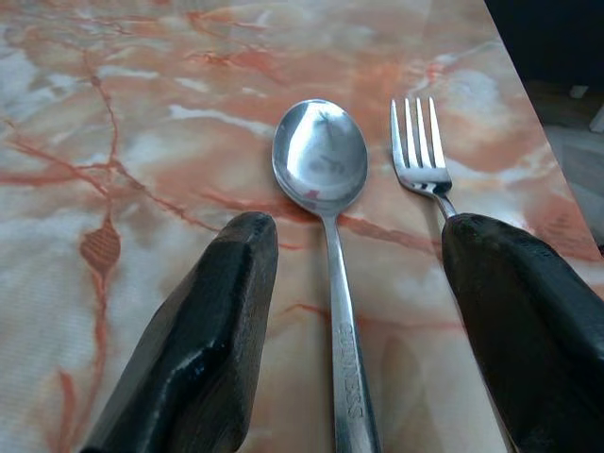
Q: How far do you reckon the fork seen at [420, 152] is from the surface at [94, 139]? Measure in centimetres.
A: Approx. 15.8 centimetres.
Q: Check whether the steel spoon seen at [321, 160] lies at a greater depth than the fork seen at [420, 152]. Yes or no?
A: No.
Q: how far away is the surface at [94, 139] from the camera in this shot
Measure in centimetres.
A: Approx. 18.6 centimetres.
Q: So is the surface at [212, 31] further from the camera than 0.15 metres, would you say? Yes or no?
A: Yes.
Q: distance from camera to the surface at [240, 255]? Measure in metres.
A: Approx. 0.073 metres.
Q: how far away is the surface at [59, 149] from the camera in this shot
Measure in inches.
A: Approx. 7.1 inches.
